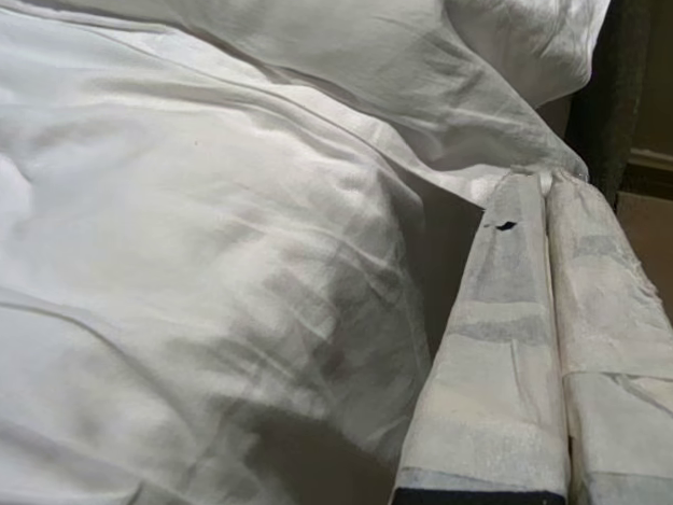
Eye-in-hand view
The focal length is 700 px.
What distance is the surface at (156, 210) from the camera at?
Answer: The depth is 28.7 centimeters.
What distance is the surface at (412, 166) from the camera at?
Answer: The depth is 33.1 centimeters.
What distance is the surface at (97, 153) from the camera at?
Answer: The depth is 31.0 centimeters.
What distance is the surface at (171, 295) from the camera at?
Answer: The depth is 26.2 centimeters.
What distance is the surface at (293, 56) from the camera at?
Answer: The depth is 33.2 centimeters.
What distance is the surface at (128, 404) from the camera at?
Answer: The depth is 23.9 centimeters.
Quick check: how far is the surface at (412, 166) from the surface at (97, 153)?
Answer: Somewhere around 13.3 centimeters.
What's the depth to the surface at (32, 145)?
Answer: It's roughly 31.8 centimeters from the lens.
